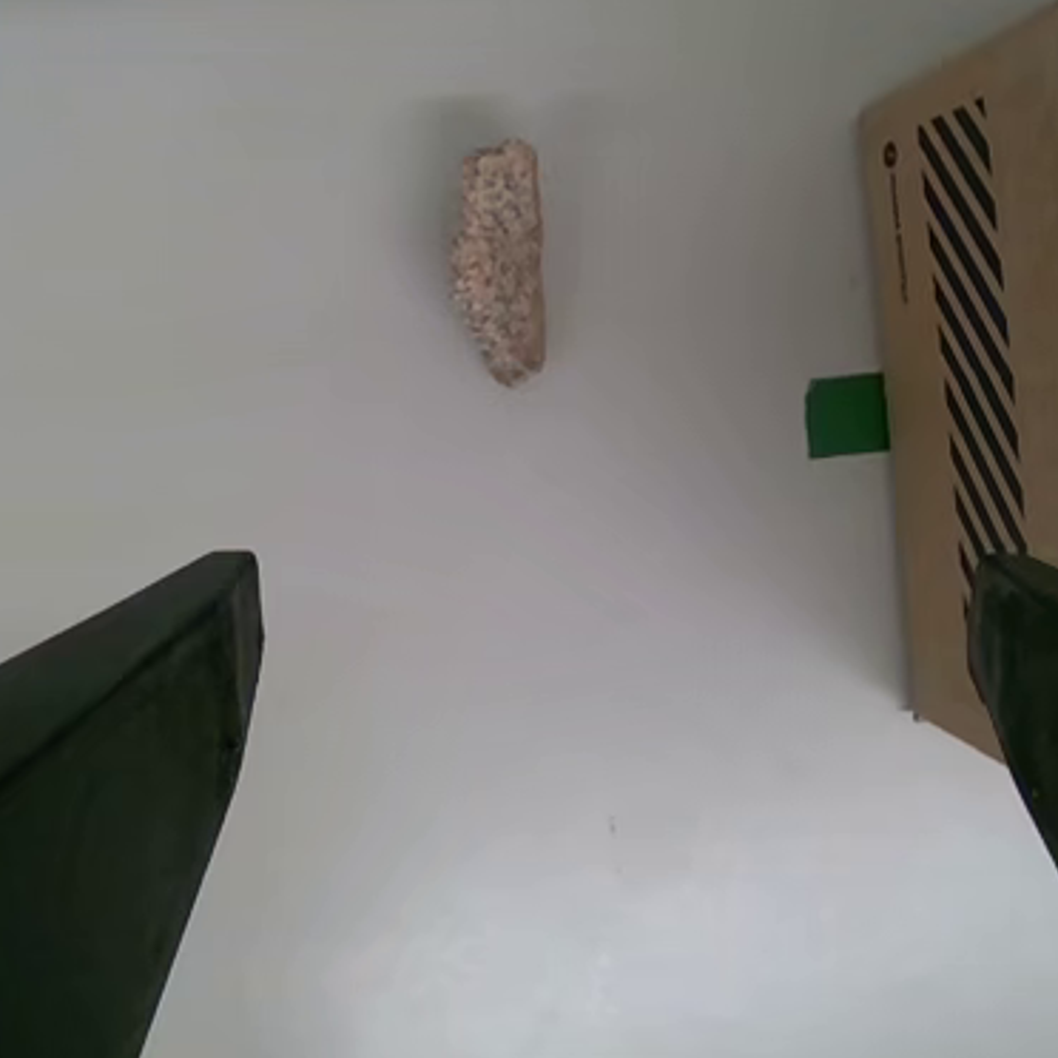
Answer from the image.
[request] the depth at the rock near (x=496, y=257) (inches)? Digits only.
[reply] 12.4
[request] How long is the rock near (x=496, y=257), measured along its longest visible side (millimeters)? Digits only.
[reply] 67
